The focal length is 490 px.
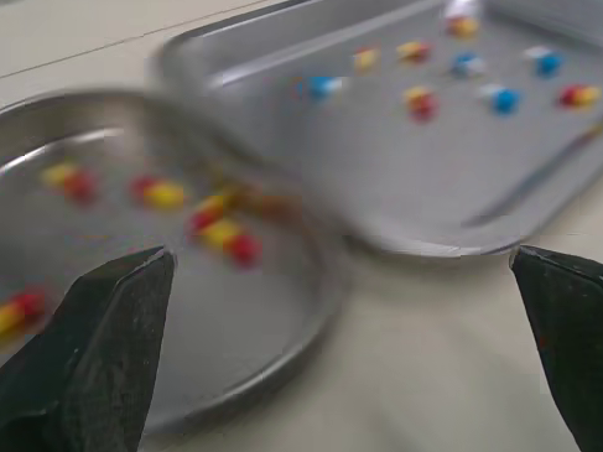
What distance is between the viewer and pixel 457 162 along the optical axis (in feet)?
0.731

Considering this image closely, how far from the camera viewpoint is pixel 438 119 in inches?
9.87

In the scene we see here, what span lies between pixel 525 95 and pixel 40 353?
0.911 ft

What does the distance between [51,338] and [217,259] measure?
105 mm

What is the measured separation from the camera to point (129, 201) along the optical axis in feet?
0.625

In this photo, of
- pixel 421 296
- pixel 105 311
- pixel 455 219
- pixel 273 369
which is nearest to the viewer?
pixel 105 311

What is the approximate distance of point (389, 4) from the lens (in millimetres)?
349

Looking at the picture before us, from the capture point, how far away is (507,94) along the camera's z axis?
0.861 feet

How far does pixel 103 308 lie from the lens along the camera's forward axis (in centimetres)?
6.8

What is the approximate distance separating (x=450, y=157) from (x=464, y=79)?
0.276 ft

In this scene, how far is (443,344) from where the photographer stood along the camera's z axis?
0.483 ft

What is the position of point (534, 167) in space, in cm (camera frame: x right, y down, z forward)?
(10.6, -2.7, 22.0)

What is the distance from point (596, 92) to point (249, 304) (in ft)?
0.795

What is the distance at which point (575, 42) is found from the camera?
32.9 cm

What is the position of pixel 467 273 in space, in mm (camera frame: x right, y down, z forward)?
(57, 16, 167)

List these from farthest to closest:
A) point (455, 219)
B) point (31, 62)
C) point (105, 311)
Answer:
1. point (31, 62)
2. point (455, 219)
3. point (105, 311)

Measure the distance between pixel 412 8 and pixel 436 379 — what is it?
310 millimetres

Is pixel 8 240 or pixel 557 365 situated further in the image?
pixel 8 240

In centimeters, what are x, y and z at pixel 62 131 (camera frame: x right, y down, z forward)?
(-10.4, -4.1, 21.2)

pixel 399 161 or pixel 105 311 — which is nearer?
pixel 105 311

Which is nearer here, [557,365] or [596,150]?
[557,365]

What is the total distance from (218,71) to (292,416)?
0.197 m

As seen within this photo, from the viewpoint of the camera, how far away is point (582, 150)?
197 millimetres
